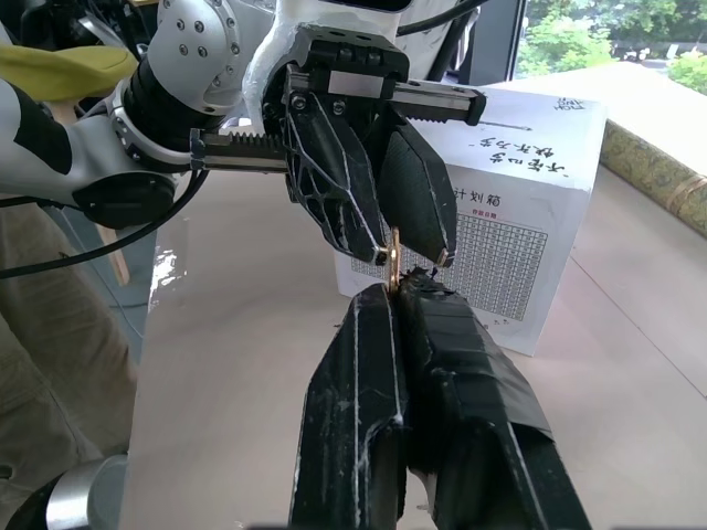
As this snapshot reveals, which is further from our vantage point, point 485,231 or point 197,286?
point 197,286

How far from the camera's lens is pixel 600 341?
319 mm

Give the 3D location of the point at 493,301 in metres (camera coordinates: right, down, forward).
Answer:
(0.102, 0.025, 0.309)

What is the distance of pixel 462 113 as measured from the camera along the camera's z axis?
0.173m

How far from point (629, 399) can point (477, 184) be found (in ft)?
0.576

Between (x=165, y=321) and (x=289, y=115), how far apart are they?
0.273 metres

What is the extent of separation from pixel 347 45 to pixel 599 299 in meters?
0.305

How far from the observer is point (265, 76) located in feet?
0.519

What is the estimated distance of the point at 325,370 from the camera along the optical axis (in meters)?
0.069

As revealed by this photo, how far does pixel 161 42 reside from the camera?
22.3 cm

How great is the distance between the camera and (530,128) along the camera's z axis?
272 mm

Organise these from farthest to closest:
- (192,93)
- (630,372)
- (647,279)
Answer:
(647,279) > (630,372) > (192,93)

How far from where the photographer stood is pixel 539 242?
0.870 feet

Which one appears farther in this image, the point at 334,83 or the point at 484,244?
the point at 484,244

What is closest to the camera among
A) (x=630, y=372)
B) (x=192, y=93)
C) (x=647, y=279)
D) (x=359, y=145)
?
(x=359, y=145)

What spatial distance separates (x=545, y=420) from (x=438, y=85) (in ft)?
0.468

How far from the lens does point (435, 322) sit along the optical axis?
71 mm

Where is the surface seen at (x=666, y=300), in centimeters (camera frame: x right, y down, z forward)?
(25.1, 2.7, 34.2)

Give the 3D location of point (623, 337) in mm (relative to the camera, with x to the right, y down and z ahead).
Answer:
(203, 52, 321)

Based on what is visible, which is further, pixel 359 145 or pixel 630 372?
pixel 630 372

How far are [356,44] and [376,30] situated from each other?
0.020 m

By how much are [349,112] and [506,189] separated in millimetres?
140

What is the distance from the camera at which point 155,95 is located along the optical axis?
24.4 cm
